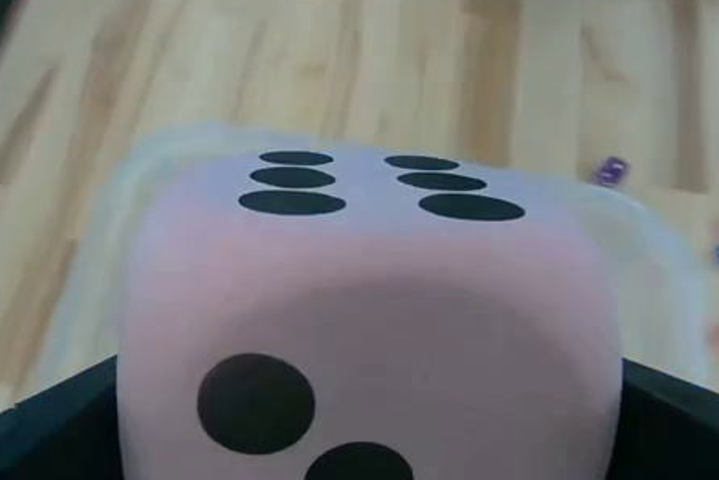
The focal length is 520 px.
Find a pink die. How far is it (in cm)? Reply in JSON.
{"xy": [368, 382], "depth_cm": 7.0}
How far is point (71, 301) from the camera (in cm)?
30.3
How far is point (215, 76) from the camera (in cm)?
35.2
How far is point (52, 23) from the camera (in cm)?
36.1
